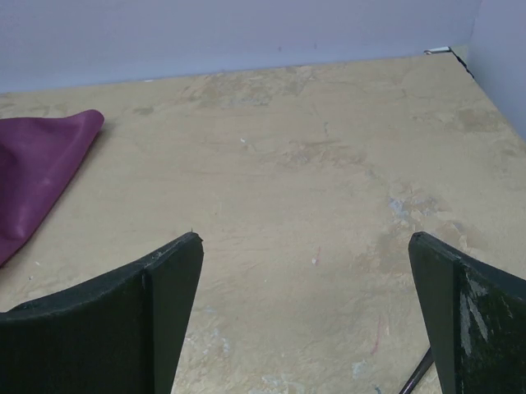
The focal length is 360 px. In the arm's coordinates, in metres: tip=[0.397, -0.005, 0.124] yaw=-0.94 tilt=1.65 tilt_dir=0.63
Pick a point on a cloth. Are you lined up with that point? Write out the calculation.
Cloth: pixel (20, 153)
Going straight down, the gripper lands at: (315, 346)
Gap right in the picture ≈ -0.282 m
Gap up in the picture ≈ 0.177 m
Picture right, in the arm's axes = (cos(yaw), sin(yaw)) = (cos(-0.94), sin(-0.94)) = (0.590, -0.808)
Picture up, in the arm's axes = (-sin(yaw), cos(yaw)) = (0.808, 0.590)
Move = gap right * picture right + gap up * picture up = -0.282 * (0.590, -0.808) + 0.177 * (0.808, 0.590) = (-0.023, 0.332) m
New position = tip + move = (0.397, -0.005) + (-0.023, 0.332) = (0.374, 0.327) m
Length of the move = sqrt((-0.023)^2 + 0.332^2) = 0.333 m
Lined up (within 0.02 m)? 0.333 >= 0.02, so no
